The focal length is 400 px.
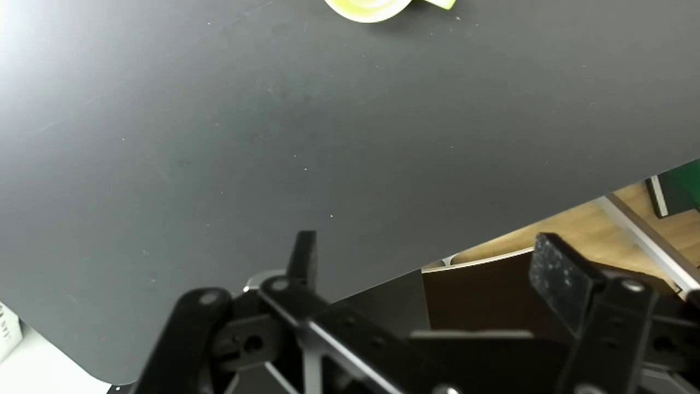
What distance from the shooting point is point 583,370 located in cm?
7.4

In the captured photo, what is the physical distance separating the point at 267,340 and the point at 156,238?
1.678ft

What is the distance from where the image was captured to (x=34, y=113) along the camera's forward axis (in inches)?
19.03

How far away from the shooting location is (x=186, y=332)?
9.4 centimetres

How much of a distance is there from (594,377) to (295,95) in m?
0.421

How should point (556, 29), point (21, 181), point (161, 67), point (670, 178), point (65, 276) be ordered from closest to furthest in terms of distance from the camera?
point (556, 29)
point (161, 67)
point (21, 181)
point (65, 276)
point (670, 178)

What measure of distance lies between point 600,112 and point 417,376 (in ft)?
1.528

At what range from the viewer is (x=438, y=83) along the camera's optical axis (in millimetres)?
435

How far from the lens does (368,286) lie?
22.72 inches

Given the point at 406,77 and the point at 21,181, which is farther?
the point at 21,181

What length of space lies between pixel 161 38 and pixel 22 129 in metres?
0.227

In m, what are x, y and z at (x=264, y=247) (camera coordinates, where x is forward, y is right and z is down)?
(0.555, -0.121, 0.066)

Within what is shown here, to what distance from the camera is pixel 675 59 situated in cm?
41.0

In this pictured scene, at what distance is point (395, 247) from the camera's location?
54.0 centimetres

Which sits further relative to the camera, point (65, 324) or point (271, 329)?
point (65, 324)

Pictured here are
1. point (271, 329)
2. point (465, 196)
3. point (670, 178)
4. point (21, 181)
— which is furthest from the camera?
point (670, 178)

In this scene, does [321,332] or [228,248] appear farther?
[228,248]

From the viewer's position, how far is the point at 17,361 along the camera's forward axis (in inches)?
43.86

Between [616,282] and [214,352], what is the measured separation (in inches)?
4.49

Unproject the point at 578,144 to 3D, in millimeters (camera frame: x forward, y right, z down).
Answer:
(457, 258, -62)

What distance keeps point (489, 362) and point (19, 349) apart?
1.477m

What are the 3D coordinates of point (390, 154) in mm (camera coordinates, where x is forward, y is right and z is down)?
(477, 46, -53)

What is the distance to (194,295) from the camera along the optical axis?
0.106 m
